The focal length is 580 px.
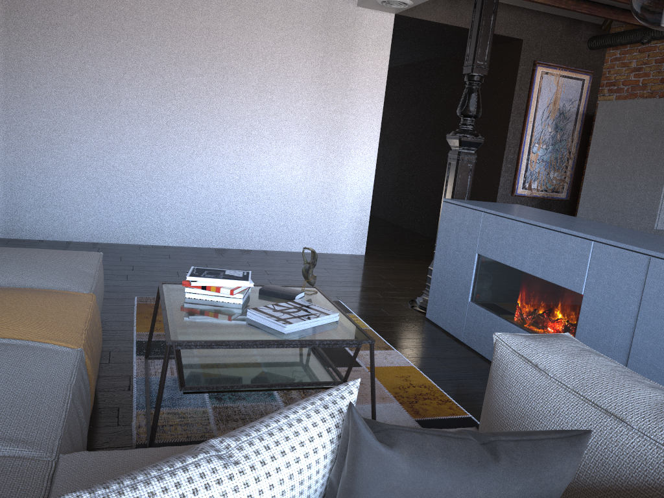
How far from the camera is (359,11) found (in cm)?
551

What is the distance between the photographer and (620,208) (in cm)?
531

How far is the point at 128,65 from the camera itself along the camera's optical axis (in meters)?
4.98

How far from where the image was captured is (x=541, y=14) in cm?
612

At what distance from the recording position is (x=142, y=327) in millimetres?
3171

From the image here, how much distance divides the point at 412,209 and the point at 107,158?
180 inches

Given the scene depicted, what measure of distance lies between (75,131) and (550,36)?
4.91m

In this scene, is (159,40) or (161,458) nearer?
(161,458)

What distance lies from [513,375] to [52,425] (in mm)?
1161

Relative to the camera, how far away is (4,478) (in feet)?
3.83

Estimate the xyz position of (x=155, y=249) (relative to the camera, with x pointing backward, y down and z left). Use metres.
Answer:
(-5.20, -0.03, 1.60)

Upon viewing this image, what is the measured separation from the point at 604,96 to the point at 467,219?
13.1 feet

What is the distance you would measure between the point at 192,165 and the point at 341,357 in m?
2.97

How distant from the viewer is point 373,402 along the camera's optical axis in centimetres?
219

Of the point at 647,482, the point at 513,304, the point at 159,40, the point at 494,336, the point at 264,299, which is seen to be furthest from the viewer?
the point at 159,40

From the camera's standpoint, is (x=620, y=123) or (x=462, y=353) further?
(x=620, y=123)

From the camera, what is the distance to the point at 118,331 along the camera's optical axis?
3.09 m

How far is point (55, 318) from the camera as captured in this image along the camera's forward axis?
2.07 metres

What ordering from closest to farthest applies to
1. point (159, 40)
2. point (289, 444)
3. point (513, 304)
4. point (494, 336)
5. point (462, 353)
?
point (289, 444) < point (494, 336) < point (513, 304) < point (462, 353) < point (159, 40)

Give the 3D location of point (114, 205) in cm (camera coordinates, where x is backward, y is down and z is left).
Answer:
(-518, -43, 196)

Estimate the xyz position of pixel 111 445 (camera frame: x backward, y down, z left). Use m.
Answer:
(-2.01, 0.67, 0.77)

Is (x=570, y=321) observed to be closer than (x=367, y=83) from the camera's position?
Yes

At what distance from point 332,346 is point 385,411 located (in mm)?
532
